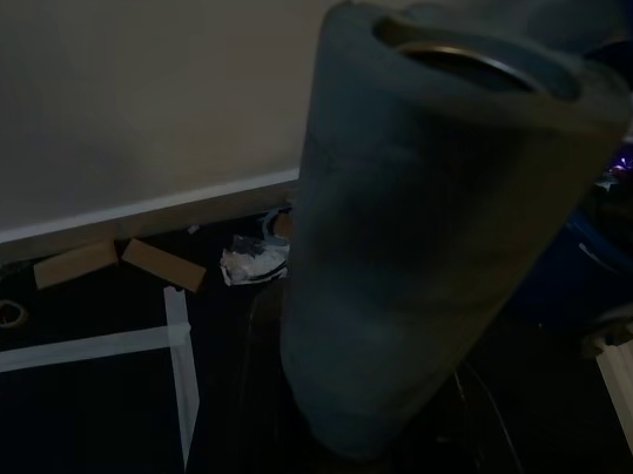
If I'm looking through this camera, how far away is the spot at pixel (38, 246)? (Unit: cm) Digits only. 63.3
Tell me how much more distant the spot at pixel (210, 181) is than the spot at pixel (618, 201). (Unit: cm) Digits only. 15.8
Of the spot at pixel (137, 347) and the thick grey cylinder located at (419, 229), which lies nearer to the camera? thick grey cylinder located at (419, 229)
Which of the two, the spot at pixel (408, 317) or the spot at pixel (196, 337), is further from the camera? spot at pixel (196, 337)
